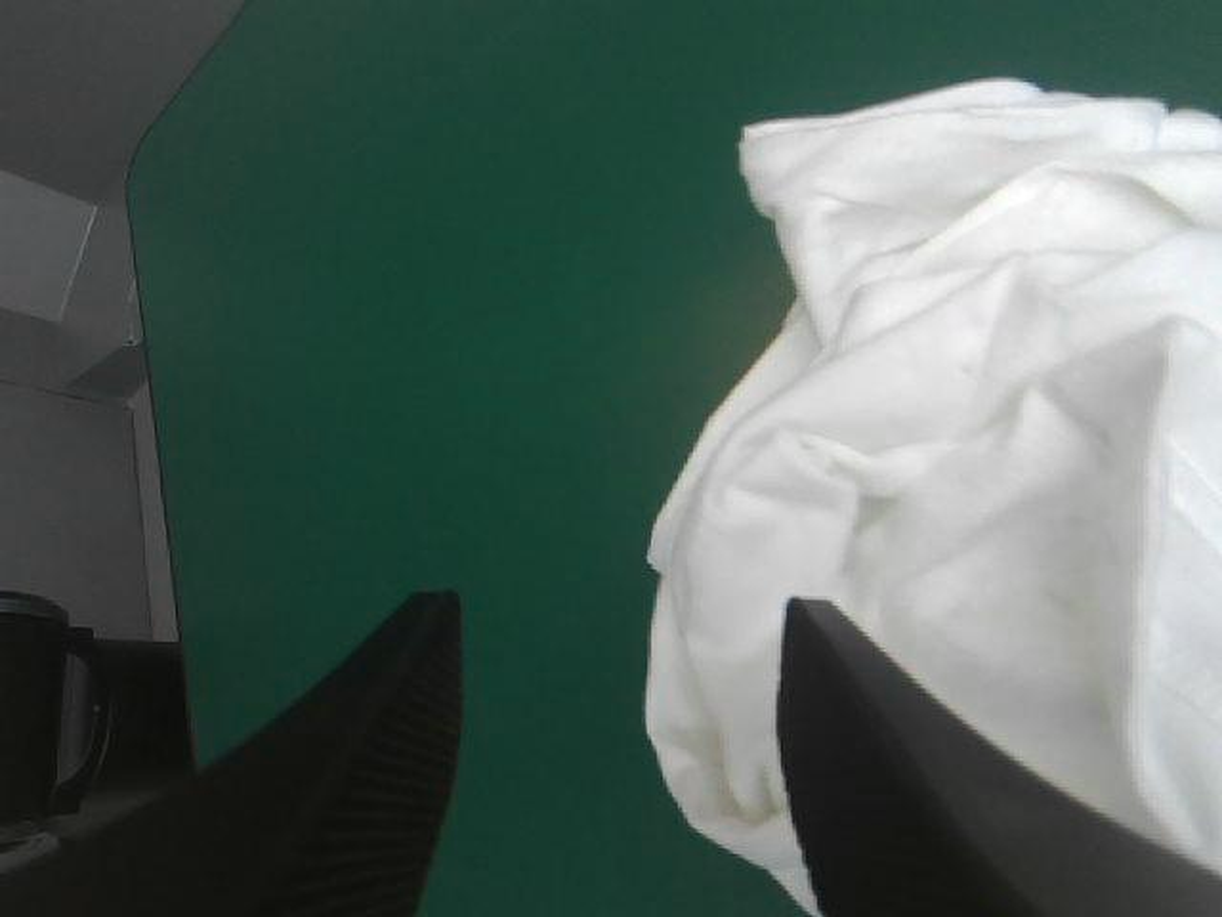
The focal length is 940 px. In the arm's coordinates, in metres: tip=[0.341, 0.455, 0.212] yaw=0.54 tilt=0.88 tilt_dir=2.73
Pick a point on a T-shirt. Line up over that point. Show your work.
T-shirt: at (953, 419)
Spot straight below the gripper: (914, 695)
Error right in the picture ≈ 0.018 m
Error up in the picture ≈ 0.059 m
Picture right, in the arm's axes = (cos(yaw), sin(yaw)) = (cos(0.54), sin(0.54)) = (0.858, 0.514)
Picture up, in the arm's axes = (-sin(yaw), cos(yaw)) = (-0.514, 0.858)
Move = error right · picture right + error up · picture up = 0.018 · (0.858, 0.514) + 0.059 · (-0.514, 0.858) = (-0.015, 0.060) m
New position = tip + move = (0.341, 0.455) + (-0.015, 0.060) = (0.326, 0.515) m
Distance to move = √((-0.015)² + 0.060²) = 0.062 m
Lined up before the move (within 0.02 m)? 0.062 ≥ 0.02, so no
